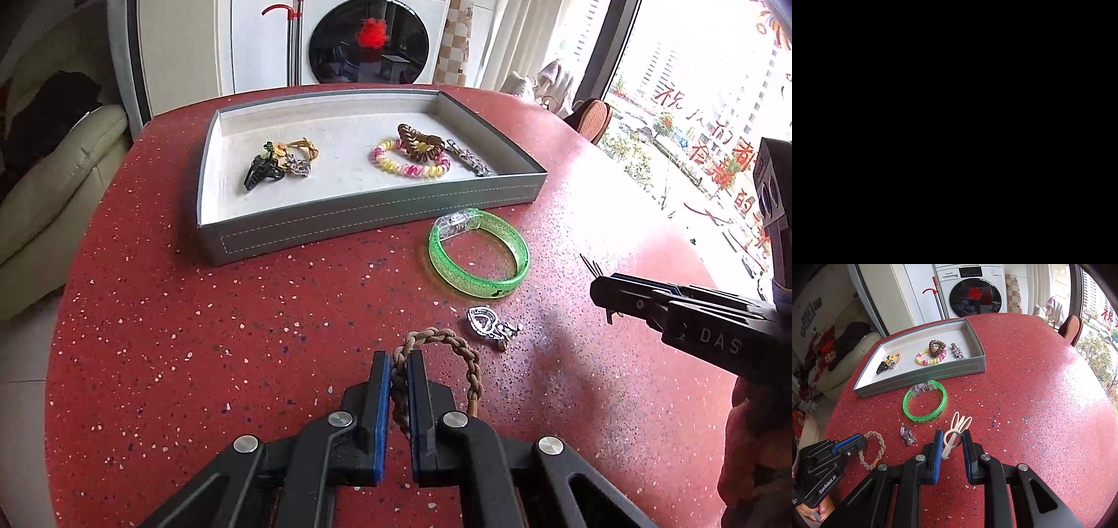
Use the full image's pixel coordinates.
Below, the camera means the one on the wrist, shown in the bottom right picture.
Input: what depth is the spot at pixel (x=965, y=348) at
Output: 0.262m.
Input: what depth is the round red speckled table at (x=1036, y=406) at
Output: 0.159m.
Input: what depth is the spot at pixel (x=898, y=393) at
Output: 0.233m.
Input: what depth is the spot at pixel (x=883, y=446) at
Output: 0.163m.
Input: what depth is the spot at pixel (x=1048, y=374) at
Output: 0.185m.
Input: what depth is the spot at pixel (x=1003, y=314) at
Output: 0.376m.
